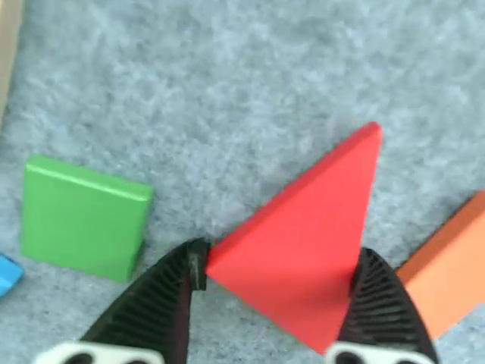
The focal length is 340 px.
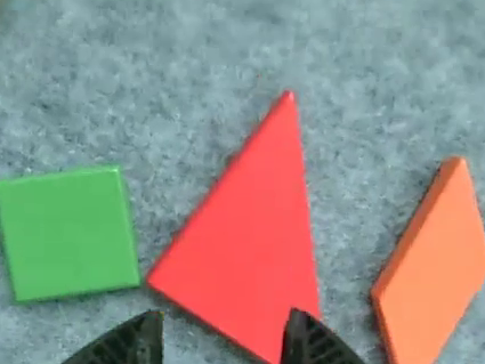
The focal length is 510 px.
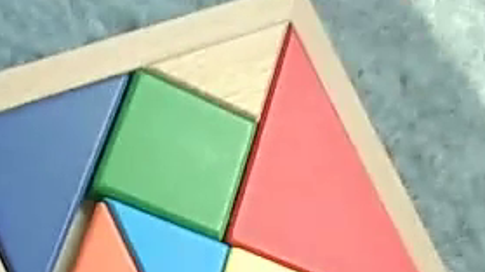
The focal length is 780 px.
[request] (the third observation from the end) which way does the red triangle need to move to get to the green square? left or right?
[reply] left
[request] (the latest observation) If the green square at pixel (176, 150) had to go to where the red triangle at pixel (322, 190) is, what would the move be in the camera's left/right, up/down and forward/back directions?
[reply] right 1.5 in, then down 0.4 in, then forward 0.5 in
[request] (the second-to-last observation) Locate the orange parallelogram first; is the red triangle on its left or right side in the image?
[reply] left
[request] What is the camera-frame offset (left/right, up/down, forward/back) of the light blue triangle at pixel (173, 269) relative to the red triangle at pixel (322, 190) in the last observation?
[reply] left 1.6 in, then down 0.8 in, then back 0.9 in
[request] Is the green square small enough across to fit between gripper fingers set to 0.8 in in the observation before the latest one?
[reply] nope
